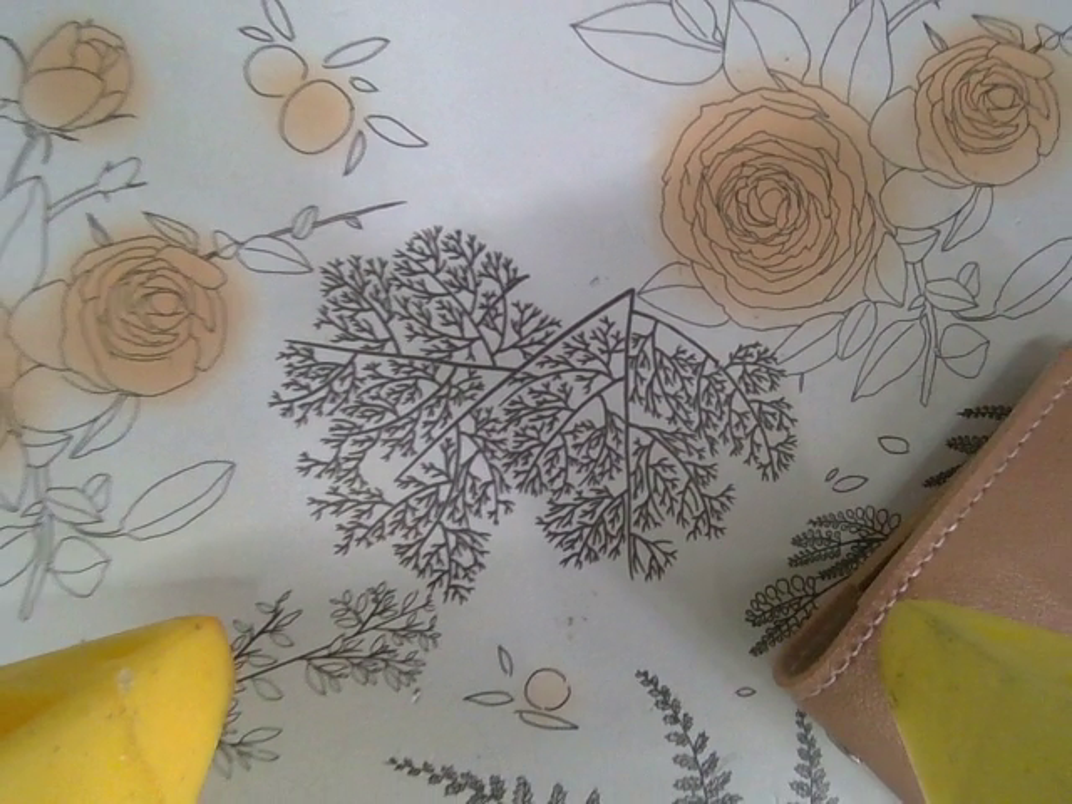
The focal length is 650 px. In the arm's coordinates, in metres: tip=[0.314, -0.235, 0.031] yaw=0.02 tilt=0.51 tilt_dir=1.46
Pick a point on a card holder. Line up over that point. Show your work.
Card holder: at (989, 548)
Spot straight below the gripper: (547, 614)
Offset right in the picture ≈ 0.070 m
Offset up in the picture ≈ 0.011 m
Picture right, in the arm's axes = (cos(yaw), sin(yaw)) = (cos(0.02), sin(0.02)) = (1.000, 0.020)
Picture up, in the arm's axes = (-sin(yaw), cos(yaw)) = (-0.020, 1.000)
Move = offset right × picture right + offset up × picture up = 0.070 × (1.000, 0.020) + 0.011 × (-0.020, 1.000) = (0.070, 0.012) m
New position = tip + move = (0.314, -0.235) + (0.070, 0.012) = (0.384, -0.223) m
Distance to move = √(0.070² + 0.012²) = 0.071 m
Already lined up (within 0.02 m)? 0.071 ≥ 0.02, so no
